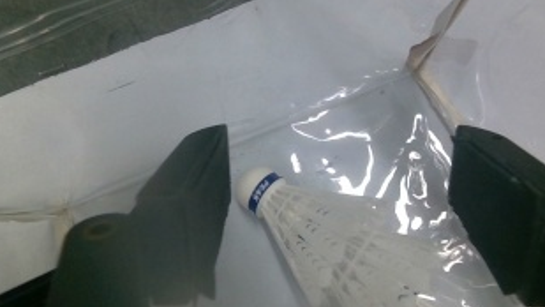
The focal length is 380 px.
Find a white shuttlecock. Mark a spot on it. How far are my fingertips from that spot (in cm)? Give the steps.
Where the fingertips would meet: at (336, 155), depth ≈ 11.2 cm
White shuttlecock: at (362, 267), depth ≈ 21.7 cm
Ahead = object depth - fingertip depth = 21.7 - 11.2 = 10.5 cm
Right of the fingertips ≈ 2.3 cm
Down from the fingertips ≈ 7.1 cm
Distance = √(ahead² + right² + down²) = √(10.5² + 2.3² + 7.1²) = 12.9 cm
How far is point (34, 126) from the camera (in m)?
0.242
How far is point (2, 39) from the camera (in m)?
1.048
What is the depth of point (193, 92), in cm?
25.1
